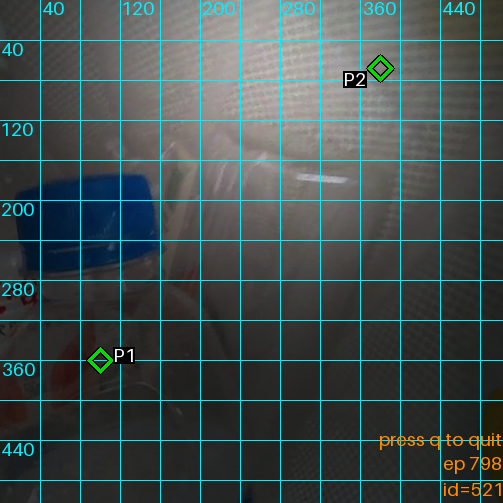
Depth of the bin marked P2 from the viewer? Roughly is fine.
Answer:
14 centimetres
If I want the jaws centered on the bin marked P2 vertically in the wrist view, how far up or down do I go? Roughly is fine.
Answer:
up 5 centimetres
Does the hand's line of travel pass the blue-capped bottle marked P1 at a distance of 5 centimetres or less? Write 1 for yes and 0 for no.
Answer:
1
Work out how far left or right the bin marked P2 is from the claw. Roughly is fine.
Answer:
right 5 centimetres
